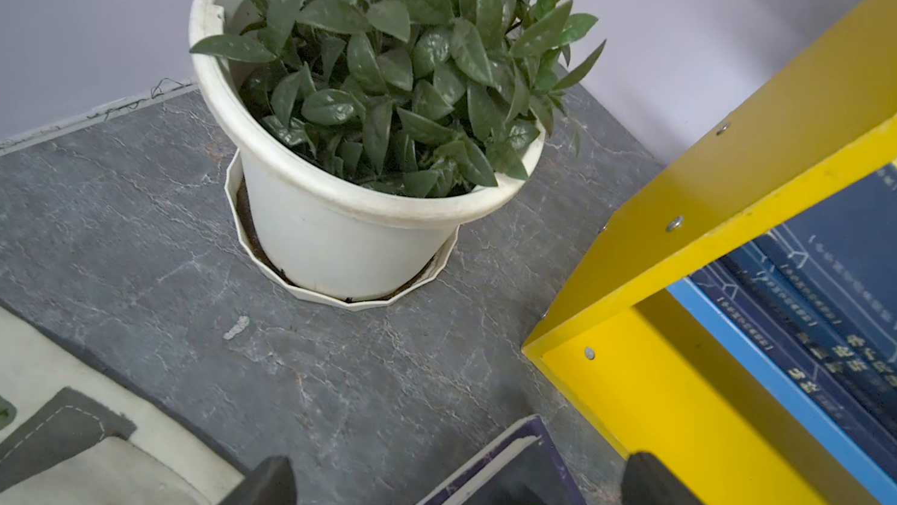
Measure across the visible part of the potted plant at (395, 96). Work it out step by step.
True size: about 14.0 cm
Opposite edges: (204, 96), (562, 96)
Size in the image = 562 - 204 = 358 px
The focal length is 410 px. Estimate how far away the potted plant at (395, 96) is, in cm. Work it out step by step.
Distance from the camera = focal length * true size / size in the image = 410 * 14.0 / 358 = 16.0 cm
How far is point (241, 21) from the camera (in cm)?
18.0
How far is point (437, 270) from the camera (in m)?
0.30
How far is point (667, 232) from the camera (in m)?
0.23
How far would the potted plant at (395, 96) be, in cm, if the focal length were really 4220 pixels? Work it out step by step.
Distance from the camera = focal length * true size / size in the image = 4220 * 14.0 / 358 = 165.0 cm
